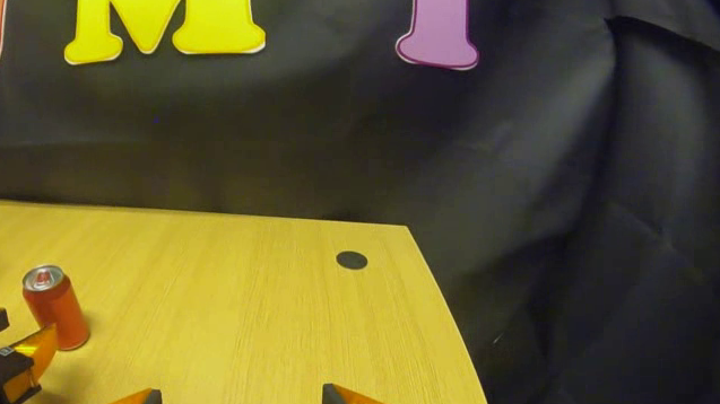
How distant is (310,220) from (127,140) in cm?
39.1

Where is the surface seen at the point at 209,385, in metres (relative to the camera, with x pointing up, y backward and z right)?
(-0.225, -0.318, -0.148)

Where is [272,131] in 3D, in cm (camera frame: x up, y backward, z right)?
(13.5, -58.5, -14.0)

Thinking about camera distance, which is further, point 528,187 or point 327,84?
point 528,187

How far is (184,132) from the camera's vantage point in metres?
0.55

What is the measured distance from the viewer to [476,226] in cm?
75.0

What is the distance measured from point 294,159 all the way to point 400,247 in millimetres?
270

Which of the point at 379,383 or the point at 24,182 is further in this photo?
the point at 24,182

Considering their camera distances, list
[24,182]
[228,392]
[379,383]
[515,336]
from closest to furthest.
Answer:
1. [228,392]
2. [379,383]
3. [24,182]
4. [515,336]

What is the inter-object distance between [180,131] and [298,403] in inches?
19.82

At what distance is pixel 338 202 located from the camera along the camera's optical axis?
26.89 inches

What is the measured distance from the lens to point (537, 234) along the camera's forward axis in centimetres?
78.1

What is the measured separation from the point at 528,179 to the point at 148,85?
74.4 centimetres

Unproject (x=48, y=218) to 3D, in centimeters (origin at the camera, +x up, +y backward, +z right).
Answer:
(-2.4, -52.3, -60.9)

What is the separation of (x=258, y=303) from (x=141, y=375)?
200 mm

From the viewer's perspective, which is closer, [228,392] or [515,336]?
[228,392]

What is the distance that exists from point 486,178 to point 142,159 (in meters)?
0.65

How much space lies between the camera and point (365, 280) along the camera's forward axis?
56.9cm

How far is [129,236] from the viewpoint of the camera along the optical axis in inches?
21.13

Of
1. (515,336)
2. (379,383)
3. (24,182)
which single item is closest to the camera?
(379,383)

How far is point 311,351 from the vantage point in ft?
1.33

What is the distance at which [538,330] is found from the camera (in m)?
0.82

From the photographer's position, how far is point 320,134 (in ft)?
1.98
